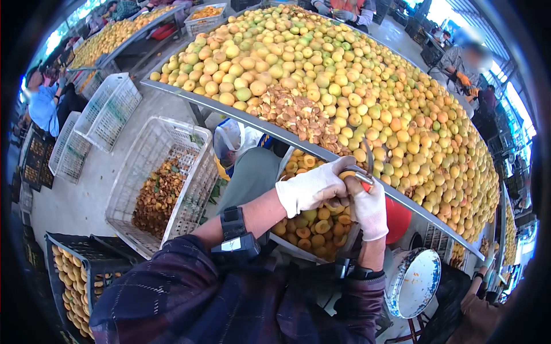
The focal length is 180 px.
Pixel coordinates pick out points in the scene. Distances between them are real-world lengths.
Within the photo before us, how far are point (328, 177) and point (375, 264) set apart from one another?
18.3 centimetres

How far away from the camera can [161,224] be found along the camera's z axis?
70.3cm

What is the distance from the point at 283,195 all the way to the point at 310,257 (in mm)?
350

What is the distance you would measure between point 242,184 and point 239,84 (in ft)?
0.966

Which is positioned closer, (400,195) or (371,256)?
(371,256)

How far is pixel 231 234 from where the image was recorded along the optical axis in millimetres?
255

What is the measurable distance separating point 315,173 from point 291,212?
0.073 metres

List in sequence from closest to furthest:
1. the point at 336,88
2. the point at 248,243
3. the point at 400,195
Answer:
1. the point at 248,243
2. the point at 400,195
3. the point at 336,88

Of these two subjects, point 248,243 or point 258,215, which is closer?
point 248,243

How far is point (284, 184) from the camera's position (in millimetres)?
270

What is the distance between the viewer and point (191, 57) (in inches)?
17.94

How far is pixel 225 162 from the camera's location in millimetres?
789

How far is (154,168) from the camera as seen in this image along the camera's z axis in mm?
765

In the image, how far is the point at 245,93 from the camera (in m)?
0.460

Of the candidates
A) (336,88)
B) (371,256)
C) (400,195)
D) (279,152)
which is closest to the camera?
(371,256)

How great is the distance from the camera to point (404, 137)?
1.535 feet

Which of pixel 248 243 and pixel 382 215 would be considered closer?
pixel 248 243

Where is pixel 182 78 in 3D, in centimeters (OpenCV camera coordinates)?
(-30.9, -32.0, 46.5)

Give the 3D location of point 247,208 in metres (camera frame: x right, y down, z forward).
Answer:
(-0.044, 0.054, 0.274)

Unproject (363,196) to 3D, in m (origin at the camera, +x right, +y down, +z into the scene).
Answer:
(0.148, 0.037, 0.267)

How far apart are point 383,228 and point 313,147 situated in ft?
0.831

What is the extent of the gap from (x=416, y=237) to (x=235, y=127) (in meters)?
1.235

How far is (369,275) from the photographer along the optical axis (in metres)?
0.241
